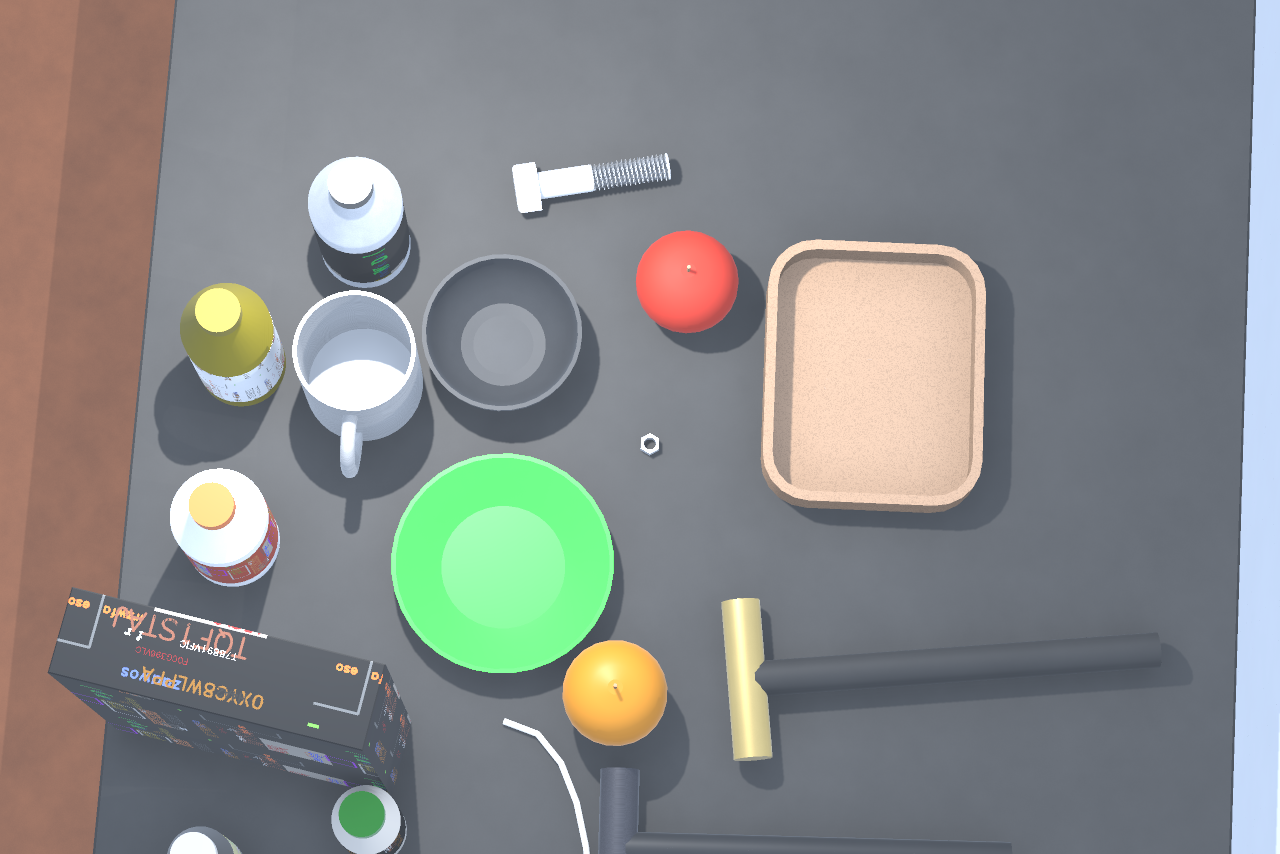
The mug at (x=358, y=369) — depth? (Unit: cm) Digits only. 239
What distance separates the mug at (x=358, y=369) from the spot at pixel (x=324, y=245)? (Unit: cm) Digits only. 11
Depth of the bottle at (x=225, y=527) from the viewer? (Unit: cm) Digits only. 224
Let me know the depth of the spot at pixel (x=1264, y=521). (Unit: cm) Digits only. 250
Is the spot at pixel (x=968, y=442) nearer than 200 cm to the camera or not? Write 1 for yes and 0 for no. 0
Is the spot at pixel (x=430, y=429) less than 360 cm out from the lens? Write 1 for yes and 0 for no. 1
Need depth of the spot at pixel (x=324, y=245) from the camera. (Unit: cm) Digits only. 233
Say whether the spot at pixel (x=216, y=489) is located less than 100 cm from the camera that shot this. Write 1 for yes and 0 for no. 0
